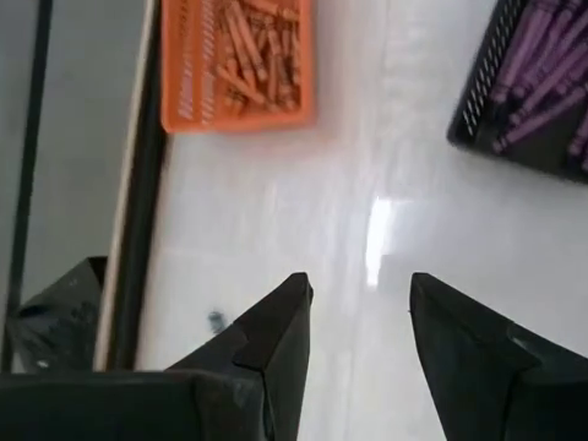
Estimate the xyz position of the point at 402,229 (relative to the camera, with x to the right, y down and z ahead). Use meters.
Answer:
(0.080, 0.007, 0.289)

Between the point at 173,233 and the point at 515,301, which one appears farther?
the point at 173,233

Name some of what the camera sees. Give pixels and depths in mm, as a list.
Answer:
- orange-red crayons [252,49]: 327 mm

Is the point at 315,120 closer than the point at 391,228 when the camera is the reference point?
No

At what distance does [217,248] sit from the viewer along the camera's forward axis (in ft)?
1.135

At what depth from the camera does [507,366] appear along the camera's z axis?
0.188 feet

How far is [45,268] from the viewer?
60.31 inches

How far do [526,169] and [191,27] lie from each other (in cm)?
28.0

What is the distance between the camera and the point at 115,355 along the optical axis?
36.1 centimetres

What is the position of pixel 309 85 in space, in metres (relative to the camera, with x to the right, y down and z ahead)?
(0.011, -0.094, 0.277)

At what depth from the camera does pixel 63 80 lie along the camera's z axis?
61.21 inches

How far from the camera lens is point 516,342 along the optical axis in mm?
64

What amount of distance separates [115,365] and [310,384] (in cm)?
18.0

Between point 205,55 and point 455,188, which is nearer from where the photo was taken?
point 455,188

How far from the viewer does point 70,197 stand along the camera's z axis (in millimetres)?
1506

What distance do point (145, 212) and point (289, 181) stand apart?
0.450ft

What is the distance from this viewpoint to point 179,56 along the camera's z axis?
31.7cm

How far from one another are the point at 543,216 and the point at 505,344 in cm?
23.3
